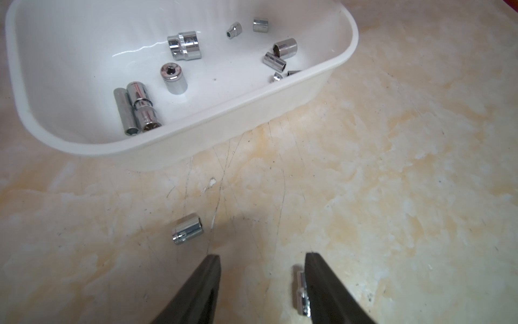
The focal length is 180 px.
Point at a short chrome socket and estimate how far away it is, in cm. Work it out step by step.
Position in the image: (187, 228)
Endpoints: (172, 235), (200, 221)
Apparent size = √((200 − 172)² + (235 − 221)²) = 31 px
Physical size ≈ 2.2 cm
Depth = focal length × physical size ÷ apparent size = 180 × 2.2 ÷ 31 = 12.8 cm
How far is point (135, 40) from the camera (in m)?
0.191
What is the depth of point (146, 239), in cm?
14.1
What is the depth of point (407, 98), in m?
0.231
